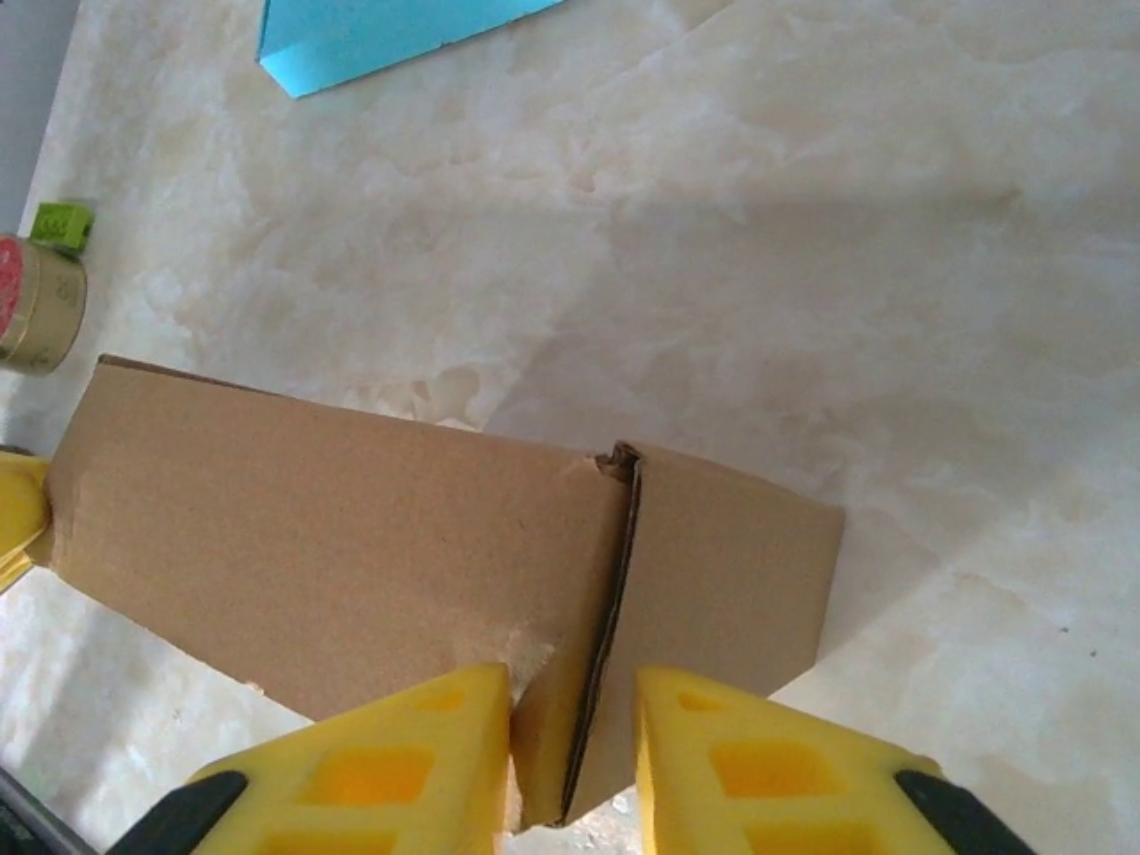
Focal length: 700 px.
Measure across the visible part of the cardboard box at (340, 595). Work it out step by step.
Physical size ≈ 19.8 cm
Opposite edges: (54, 549), (802, 670)
Size in pixels = √((802 − 54)² + (670 − 549)²) = 758 px
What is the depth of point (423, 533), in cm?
10.9
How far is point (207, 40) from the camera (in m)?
0.482
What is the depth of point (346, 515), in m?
0.118
